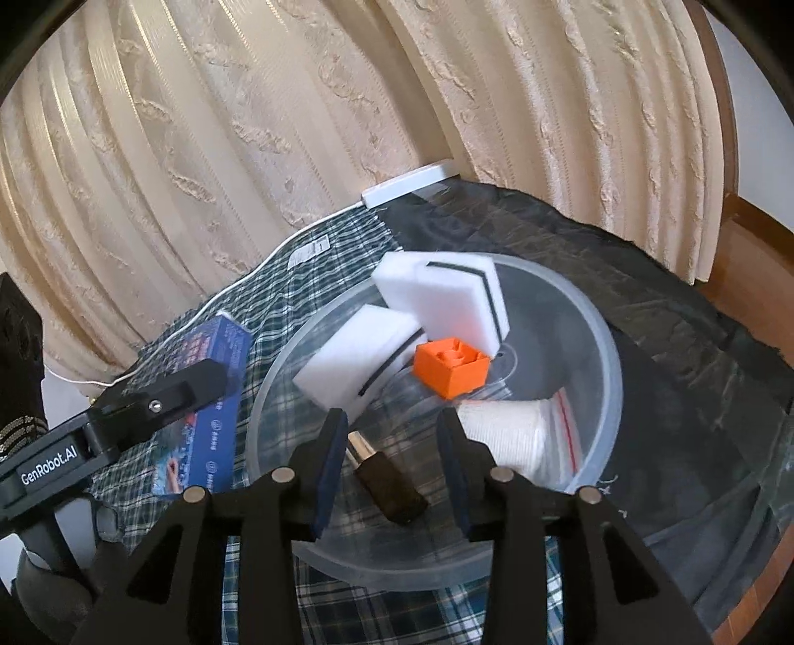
direction to move the white roll at (511, 432) to reach the small dark bottle at (387, 477), left or right: left
Along the image's vertical axis, the small dark bottle at (387, 477) is displaced from the orange block at (452, 365) in this direction: down.
